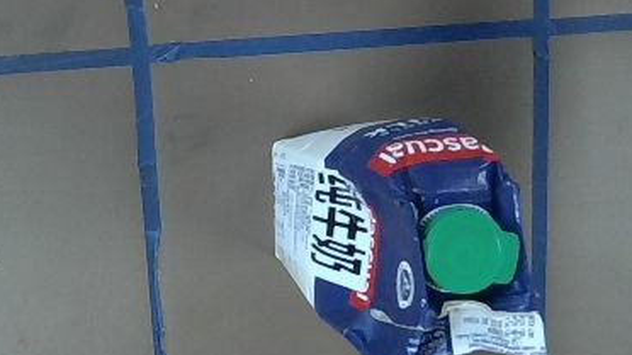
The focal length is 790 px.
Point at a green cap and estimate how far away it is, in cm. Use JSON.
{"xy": [469, 255], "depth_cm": 28.4}
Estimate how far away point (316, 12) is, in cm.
45.2
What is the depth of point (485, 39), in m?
0.47
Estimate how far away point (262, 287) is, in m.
0.48
